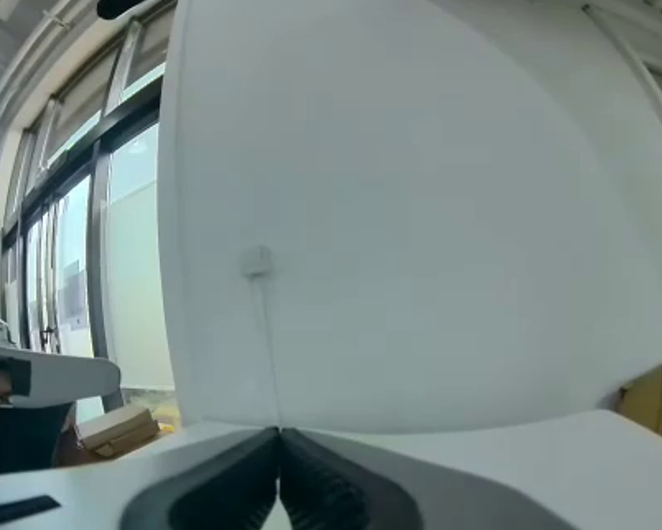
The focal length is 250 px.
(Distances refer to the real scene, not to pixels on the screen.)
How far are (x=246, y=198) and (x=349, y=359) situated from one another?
22.87 inches

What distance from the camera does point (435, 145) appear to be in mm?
694

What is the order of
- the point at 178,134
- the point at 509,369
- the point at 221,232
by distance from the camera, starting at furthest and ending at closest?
the point at 178,134, the point at 221,232, the point at 509,369

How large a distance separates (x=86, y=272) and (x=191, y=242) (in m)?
1.22

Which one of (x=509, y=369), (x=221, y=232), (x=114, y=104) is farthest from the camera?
(x=114, y=104)

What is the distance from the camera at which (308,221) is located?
2.343 feet

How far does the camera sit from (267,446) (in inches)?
3.29

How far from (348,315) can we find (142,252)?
1.28 meters

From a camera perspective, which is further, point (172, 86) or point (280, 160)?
point (172, 86)

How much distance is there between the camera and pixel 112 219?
1.30 meters

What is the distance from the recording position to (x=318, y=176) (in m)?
0.73

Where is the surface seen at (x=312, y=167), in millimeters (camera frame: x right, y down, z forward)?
(-51, -296, 737)

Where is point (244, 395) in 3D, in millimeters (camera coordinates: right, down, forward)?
(-258, 401, 657)

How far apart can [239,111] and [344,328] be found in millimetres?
840

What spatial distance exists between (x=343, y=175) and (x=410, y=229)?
0.24 meters

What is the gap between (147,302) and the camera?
3.766ft

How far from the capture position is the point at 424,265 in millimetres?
647

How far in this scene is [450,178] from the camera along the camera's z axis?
2.211ft

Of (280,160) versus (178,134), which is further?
(178,134)

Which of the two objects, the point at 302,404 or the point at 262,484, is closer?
the point at 262,484

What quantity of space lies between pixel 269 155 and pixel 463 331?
2.502ft

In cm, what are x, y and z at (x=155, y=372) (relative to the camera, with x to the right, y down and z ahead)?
(-98.1, 59.3, 108.5)

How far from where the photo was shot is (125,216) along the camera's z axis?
1279mm
